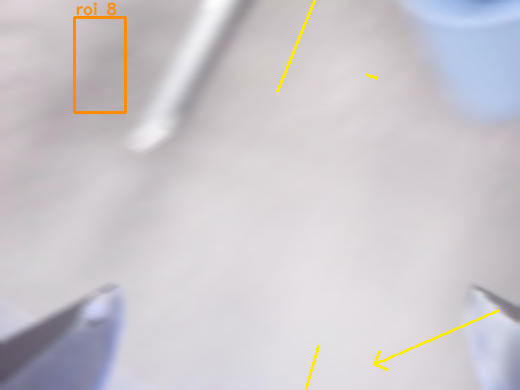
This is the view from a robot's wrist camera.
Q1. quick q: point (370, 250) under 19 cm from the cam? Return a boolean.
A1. false

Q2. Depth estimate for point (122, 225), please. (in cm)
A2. roughly 37.1 cm

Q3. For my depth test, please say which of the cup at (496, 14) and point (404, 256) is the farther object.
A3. point (404, 256)

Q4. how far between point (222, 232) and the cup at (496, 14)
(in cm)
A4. roughly 20.5 cm

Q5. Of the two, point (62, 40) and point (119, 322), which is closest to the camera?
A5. point (119, 322)

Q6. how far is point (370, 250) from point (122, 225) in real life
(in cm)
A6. roughly 17.7 cm

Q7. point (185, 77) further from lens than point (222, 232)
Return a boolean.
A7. true

